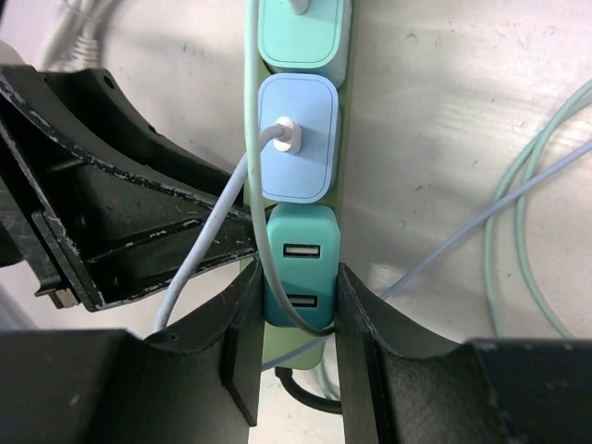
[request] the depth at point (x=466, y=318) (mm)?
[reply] 170
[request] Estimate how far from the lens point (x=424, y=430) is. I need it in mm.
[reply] 37
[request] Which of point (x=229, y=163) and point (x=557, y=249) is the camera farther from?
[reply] point (x=229, y=163)
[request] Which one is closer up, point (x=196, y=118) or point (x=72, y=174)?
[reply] point (x=72, y=174)
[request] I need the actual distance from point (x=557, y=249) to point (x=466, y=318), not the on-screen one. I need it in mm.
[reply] 49
